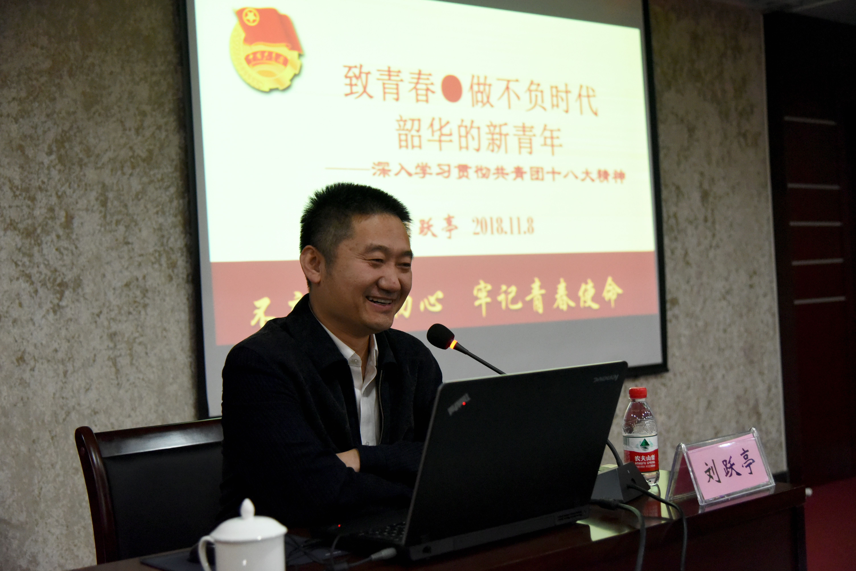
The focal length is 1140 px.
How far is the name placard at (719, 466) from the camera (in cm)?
191.5
